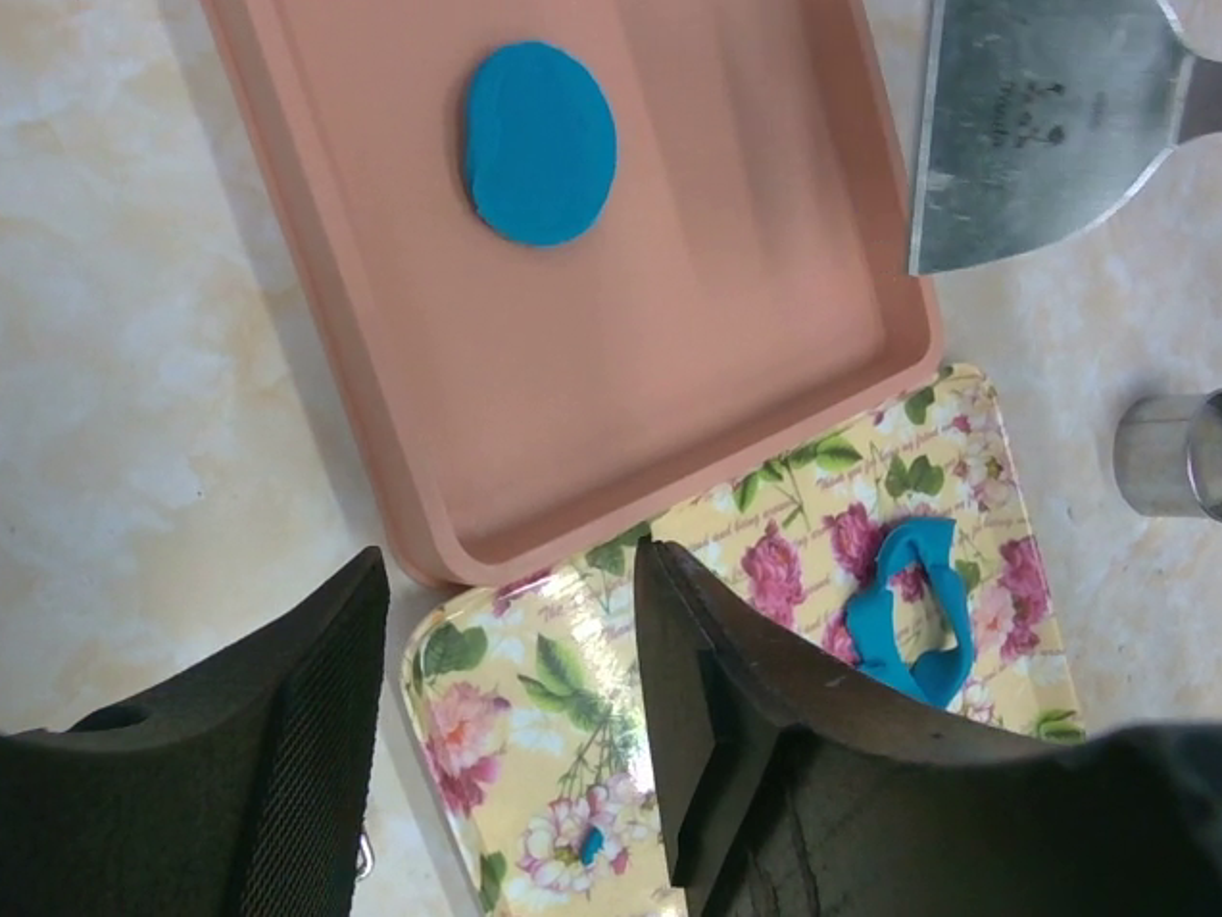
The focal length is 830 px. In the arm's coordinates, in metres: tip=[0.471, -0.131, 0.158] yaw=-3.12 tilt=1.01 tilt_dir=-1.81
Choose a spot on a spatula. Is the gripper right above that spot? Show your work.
Spatula: at (1071, 89)
Spot straight below the gripper: (363, 548)
Error right in the image ≈ 0.170 m
Error up in the image ≈ 0.131 m
Image right, in the arm's axes = (cos(yaw), sin(yaw)) = (cos(-3.12), sin(-3.12)) = (-1.000, -0.022)
Image up, in the arm's axes = (-sin(yaw), cos(yaw)) = (0.022, -1.000)
Move = error right * image right + error up * image up = 0.170 * (-1.000, -0.022) + 0.131 * (0.022, -1.000) = (-0.167, -0.135) m
Goal = tip + move = (0.471, -0.131) + (-0.167, -0.135) = (0.304, -0.266) m
Distance to move = sqrt((-0.167)^2 + (-0.135)^2) = 0.215 m
Lined up (within 0.02 m)? 0.215 >= 0.02, so no
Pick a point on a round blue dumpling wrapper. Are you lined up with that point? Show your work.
Round blue dumpling wrapper: at (540, 127)
Spot straight below the gripper: (363, 548)
Error right in the image ≈ 0.050 m
Error up in the image ≈ 0.141 m
Image right, in the arm's axes = (cos(yaw), sin(yaw)) = (cos(-3.12), sin(-3.12)) = (-1.000, -0.022)
Image up, in the arm's axes = (-sin(yaw), cos(yaw)) = (0.022, -1.000)
Move = error right * image right + error up * image up = 0.050 * (-1.000, -0.022) + 0.141 * (0.022, -1.000) = (-0.047, -0.142) m
Goal = tip + move = (0.471, -0.131) + (-0.047, -0.142) = (0.424, -0.273) m
Distance to move = sqrt((-0.047)^2 + (-0.142)^2) = 0.150 m
Lined up (within 0.02 m)? 0.150 >= 0.02, so no
